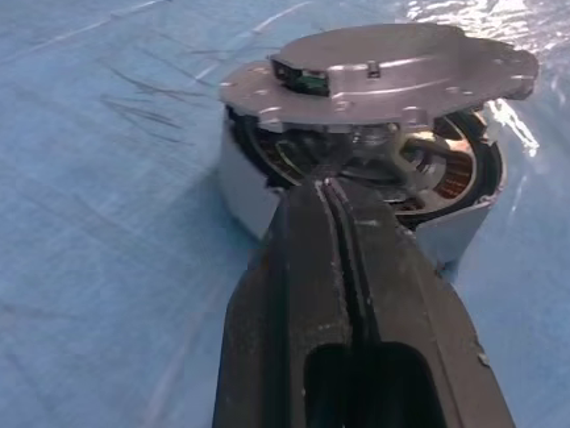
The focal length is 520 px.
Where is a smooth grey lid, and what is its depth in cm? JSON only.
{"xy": [400, 70], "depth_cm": 14.7}
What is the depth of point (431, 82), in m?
0.146
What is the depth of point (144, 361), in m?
0.137
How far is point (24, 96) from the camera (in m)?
0.218
